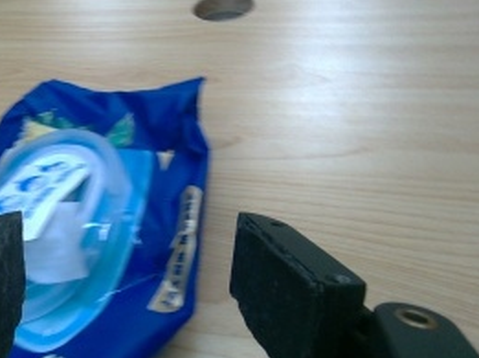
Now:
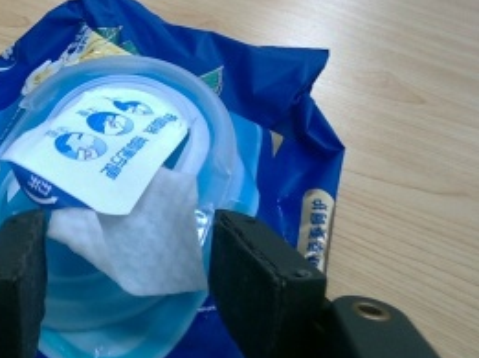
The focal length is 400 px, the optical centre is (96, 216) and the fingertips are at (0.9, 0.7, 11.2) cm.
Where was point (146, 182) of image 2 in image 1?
[48, 215]
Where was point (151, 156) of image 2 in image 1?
[54, 198]
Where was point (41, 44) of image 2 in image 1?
[3, 139]
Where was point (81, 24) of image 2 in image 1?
[24, 118]
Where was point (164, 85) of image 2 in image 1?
[76, 145]
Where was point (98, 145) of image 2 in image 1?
[22, 201]
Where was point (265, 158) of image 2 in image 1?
[157, 173]
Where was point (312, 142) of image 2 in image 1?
[191, 150]
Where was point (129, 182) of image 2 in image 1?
[38, 218]
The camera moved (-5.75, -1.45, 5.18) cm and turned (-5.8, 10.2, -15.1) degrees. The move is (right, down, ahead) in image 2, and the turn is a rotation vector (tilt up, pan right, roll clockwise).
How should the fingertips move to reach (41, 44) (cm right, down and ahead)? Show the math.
Match in image 1: (3, 139)
Lens distortion: small
Corrected for the turn = (3, 139) rotated by (5.8, -10.2, 15.1) degrees = (-48, 57)
Disparity in x = -48 - 41 = -89 px
Pixels from centre = -48 - 96 = -144 px
Depth = (focal length * move right - pixels from centre * move ahead) / disparity = (400 * (-5.75) - (-144) * 5.18) / (-89) = (-2300 - (-745.92)) / (-89) = -1554.08 / (-89) = 17.5 cm
Right of the camera = (x - centre x) * depth / focal length = (41 - 96) * 17.5 / 400 = -2.4 cm
Down from the camera = (y - centre y) * depth / focal length = (44 - 216) * 17.5 / 400 = -7.5 cm
From the fingertips = (right, down, depth) - fingertips = (-2.4, -7.5, 17.5) - (0.9, 0.7, 11.2) = (-3.3, -8.2, 6.3) cm
Would closing now pinch that exact spot? no
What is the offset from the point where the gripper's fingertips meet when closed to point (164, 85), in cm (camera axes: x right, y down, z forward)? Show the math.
Match in image 1: (76, 145)
Lens distortion: small
Corrected for the turn = (76, 145) rotated by (5.8, -10.2, 15.1) degrees = (28, 88)
Disparity in x = 28 - 164 = -136 px
Pixels from centre = 28 - 96 = -68 px
Depth = (focal length * move right - pixels from centre * move ahead) / disparity = (400 * (-5.75) - (-68) * 5.18) / (-136) = (-2300 - (-352.24)) / (-136) = -1947.76 / (-136) = 14.3 cm
Right of the camera = (x - centre x) * depth / focal length = (164 - 96) * 14.3 / 400 = 2.4 cm
Down from the camera = (y - centre y) * depth / focal length = (85 - 216) * 14.3 / 400 = -4.7 cm
From the fingertips = (right, down, depth) - fingertips = (2.4, -4.7, 14.3) - (0.9, 0.7, 11.2) = (1.5, -5.4, 3.1) cm
Would closing now pinch that exact spot? no
